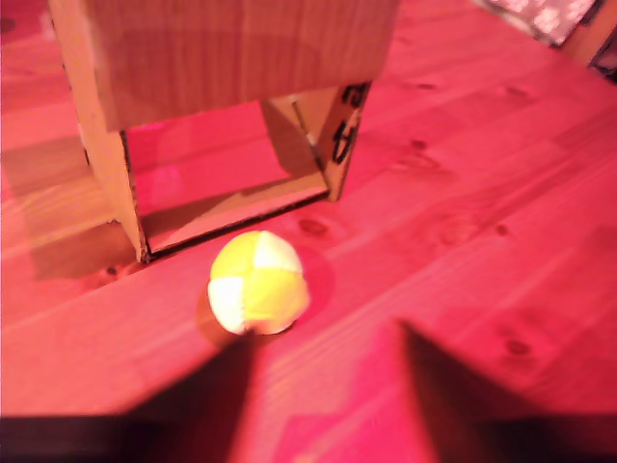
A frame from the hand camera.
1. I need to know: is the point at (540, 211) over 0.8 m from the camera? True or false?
False.
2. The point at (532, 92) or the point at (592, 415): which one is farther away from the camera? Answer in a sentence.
Of the pair the point at (532, 92) and the point at (592, 415), the one farther out is the point at (532, 92).
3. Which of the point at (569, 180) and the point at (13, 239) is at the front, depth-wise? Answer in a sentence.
Comparing the point at (569, 180) and the point at (13, 239), the smaller distance from the camera belongs to the point at (13, 239).
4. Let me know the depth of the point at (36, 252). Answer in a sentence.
The range from the camera to the point at (36, 252) is 0.265 m.
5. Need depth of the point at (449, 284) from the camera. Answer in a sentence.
Looking through the camera, the point at (449, 284) is about 0.300 m away.
